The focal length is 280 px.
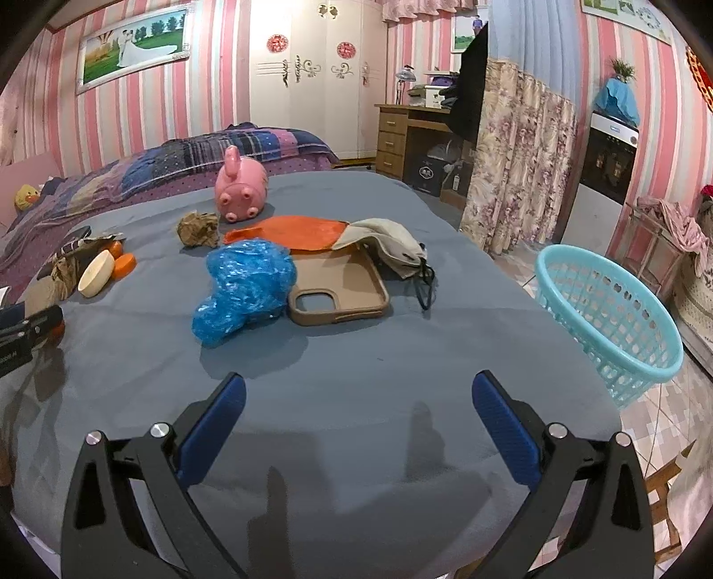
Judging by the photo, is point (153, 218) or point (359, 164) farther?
point (359, 164)

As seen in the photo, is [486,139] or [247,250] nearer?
[247,250]

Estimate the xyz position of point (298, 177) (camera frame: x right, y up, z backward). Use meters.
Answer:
(-0.106, 0.209, -0.460)

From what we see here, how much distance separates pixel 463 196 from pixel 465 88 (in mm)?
829

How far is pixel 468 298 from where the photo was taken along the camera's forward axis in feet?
0.725

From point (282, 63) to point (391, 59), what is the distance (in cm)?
131.8

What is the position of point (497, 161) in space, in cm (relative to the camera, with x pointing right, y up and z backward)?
(58.2, 54.2, -93.6)

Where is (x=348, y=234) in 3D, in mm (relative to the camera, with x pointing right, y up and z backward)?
(-8, 54, -251)

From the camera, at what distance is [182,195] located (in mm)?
427

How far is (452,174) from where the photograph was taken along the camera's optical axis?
1.938m

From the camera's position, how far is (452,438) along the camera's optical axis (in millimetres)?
128

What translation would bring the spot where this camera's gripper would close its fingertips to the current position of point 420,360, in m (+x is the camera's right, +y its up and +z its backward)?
(0.039, -0.007, -0.041)

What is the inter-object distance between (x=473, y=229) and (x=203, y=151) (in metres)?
1.274

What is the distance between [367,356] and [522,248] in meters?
1.635

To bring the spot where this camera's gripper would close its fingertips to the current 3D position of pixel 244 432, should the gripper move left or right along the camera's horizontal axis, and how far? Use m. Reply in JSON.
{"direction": "left", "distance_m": 0.062}

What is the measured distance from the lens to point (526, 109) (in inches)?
32.26

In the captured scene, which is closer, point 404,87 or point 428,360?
point 428,360

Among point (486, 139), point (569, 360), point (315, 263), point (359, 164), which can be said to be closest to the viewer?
point (569, 360)

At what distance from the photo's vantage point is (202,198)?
1.318ft

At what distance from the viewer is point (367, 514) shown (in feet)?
0.314

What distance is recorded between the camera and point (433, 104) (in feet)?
6.477

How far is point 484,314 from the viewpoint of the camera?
0.677 ft

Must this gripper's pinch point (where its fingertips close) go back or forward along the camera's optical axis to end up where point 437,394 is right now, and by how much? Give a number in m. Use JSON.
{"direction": "forward", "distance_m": 0.021}

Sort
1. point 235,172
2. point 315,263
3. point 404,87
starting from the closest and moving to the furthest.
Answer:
point 315,263 → point 235,172 → point 404,87

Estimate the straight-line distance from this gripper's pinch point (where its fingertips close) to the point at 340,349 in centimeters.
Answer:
4.8

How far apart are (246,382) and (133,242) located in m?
0.317

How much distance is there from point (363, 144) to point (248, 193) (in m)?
2.979
